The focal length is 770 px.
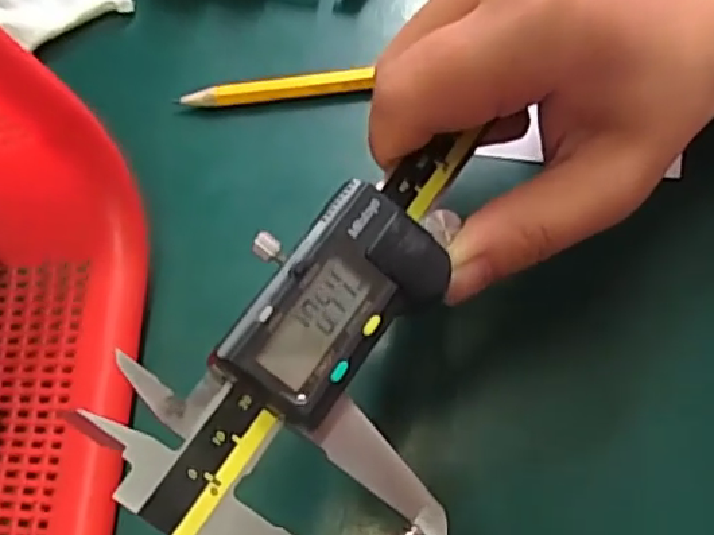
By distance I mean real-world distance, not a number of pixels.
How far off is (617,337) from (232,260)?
0.140 m

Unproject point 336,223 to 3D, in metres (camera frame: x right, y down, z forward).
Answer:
(-0.005, -0.010, 0.185)

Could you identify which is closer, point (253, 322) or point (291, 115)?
point (253, 322)

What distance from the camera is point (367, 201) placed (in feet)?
0.620

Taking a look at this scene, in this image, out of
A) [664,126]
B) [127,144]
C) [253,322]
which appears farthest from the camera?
[127,144]

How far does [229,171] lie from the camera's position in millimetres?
288

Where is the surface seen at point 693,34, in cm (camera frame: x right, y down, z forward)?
(8.8, -6.0, 20.7)

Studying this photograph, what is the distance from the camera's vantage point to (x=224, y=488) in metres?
0.163

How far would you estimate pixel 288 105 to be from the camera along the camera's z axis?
11.61 inches

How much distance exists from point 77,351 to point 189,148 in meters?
0.087

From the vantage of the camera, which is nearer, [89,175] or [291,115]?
[89,175]

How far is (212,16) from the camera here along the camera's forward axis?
12.40 inches

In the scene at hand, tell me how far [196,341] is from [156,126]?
88 millimetres

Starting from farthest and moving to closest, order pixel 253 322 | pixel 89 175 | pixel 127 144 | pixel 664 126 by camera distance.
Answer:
1. pixel 127 144
2. pixel 89 175
3. pixel 664 126
4. pixel 253 322

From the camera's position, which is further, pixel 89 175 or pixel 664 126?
pixel 89 175

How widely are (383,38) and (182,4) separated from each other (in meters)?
0.082

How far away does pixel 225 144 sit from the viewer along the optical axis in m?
0.291

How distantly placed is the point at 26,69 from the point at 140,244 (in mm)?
62

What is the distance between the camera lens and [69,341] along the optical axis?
0.822 ft

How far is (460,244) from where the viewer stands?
0.641 ft

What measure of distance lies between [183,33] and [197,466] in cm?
20.2

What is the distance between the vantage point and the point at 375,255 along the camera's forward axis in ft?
0.606

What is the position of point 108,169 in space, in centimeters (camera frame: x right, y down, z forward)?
(-8.0, -3.1, 24.9)
